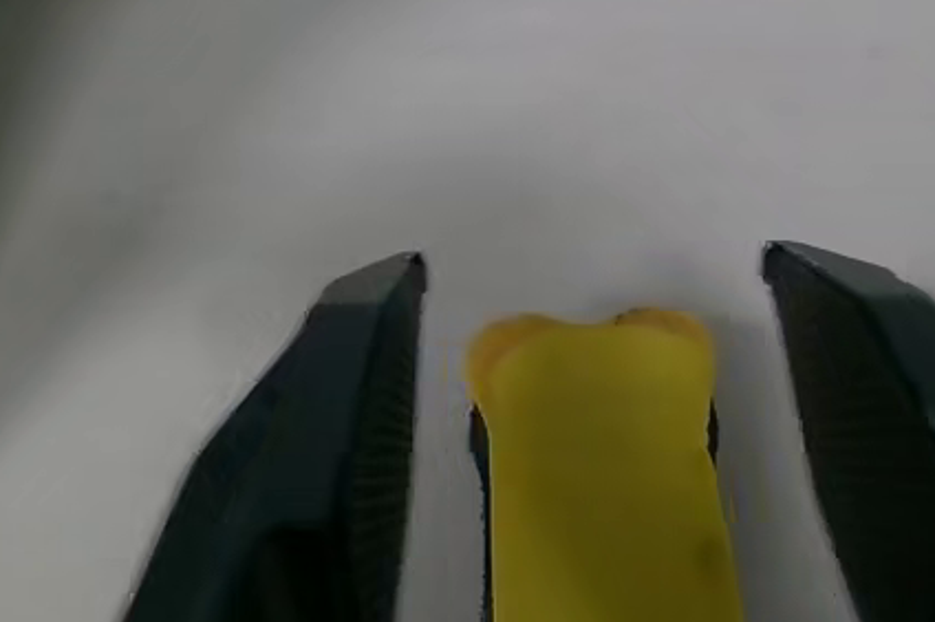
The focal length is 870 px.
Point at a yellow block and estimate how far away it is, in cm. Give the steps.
Location: (618, 614)
Endpoints: (490, 532), (721, 515)
Size in pixels = sqrt((721 - 490)**2 + (532 - 515)**2) = 232 px
True size ~ 2.8 cm
Depth = focal length * true size / size in pixels = 870 * 2.8 / 232 = 10.5 cm
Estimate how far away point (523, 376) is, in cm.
11.4
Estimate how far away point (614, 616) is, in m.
0.10
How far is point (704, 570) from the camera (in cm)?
10.0
